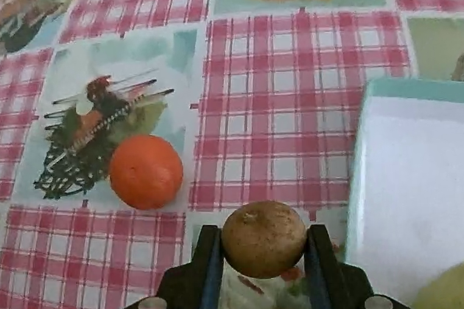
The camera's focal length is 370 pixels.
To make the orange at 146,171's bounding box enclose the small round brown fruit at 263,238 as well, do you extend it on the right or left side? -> right
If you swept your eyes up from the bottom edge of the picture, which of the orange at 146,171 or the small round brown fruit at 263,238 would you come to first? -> the small round brown fruit
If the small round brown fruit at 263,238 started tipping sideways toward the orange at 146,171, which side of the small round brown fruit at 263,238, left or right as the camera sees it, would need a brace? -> left
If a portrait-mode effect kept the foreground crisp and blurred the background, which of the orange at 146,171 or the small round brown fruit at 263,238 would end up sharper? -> the small round brown fruit
